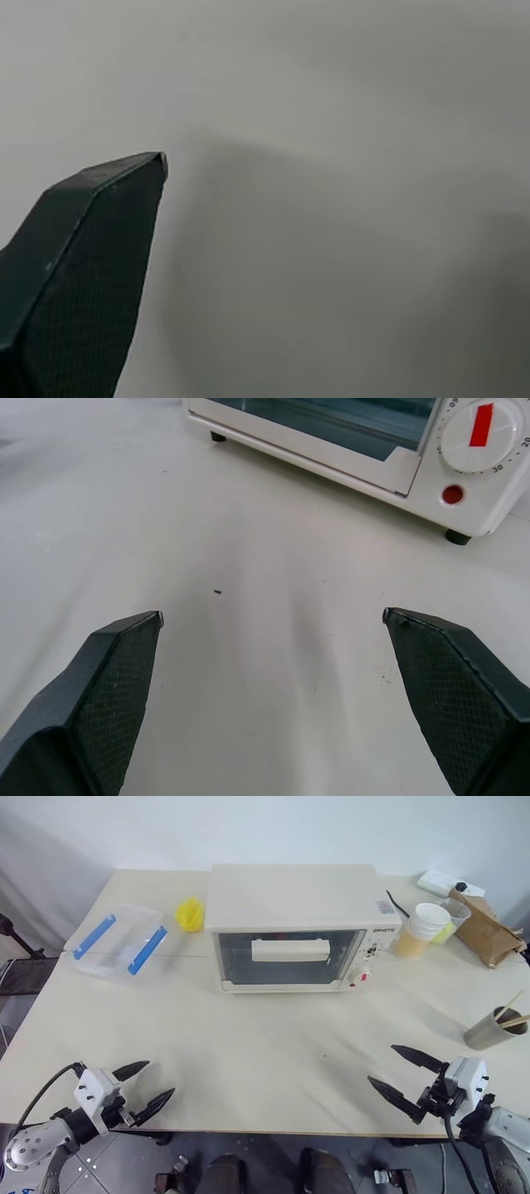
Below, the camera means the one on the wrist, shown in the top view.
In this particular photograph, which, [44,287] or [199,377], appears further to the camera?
[199,377]

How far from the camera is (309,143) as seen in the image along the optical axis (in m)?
0.12

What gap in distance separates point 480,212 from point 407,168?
0.01 m

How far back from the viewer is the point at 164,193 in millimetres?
130

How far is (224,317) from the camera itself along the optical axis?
0.10 meters

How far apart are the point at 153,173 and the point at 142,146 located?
0.083ft

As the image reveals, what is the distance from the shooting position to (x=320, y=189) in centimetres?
11.0

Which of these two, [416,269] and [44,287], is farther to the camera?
[416,269]

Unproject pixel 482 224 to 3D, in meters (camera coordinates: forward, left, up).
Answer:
(0.101, -0.038, -0.005)

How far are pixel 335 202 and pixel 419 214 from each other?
0.050 feet

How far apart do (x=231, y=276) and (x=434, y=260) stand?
3.5cm

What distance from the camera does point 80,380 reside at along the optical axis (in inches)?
2.82

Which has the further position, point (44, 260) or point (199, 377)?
point (199, 377)

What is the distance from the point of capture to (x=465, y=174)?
4.18 inches

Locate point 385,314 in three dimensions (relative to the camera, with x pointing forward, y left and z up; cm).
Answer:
(9.8, -2.0, -1.9)

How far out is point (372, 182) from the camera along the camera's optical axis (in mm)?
109

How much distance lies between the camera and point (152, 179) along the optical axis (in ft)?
0.31

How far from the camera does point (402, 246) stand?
0.10m

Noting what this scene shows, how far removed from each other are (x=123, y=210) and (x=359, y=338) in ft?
0.14

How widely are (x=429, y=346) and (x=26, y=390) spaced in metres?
0.06

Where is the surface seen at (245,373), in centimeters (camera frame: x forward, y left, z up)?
(9.6, 0.3, -2.7)
